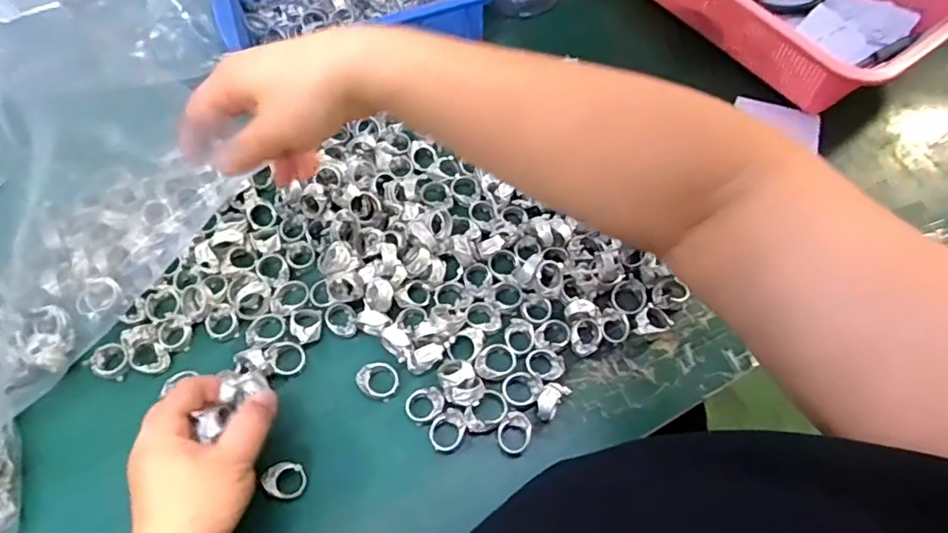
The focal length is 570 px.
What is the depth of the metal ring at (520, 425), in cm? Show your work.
Endpoints: (515, 411), (515, 455)
True size ≈ 3.1 cm
Size in the image = 455 - 411 = 44 px
Distance = focal length · true size / size in the image = 570 · 3.1 / 44 = 40.2 cm
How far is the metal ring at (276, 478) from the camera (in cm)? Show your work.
Endpoints: (259, 480), (307, 480)
True size ≈ 3.3 cm
Size in the image = 307 - 259 = 48 px
Distance = focal length · true size / size in the image = 570 · 3.3 / 48 = 39.2 cm
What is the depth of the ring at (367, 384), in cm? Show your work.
Endpoints: (355, 380), (399, 380)
True size ≈ 3.3 cm
Size in the image = 399 - 355 = 44 px
Distance = focal length · true size / size in the image = 570 · 3.3 / 44 = 42.8 cm
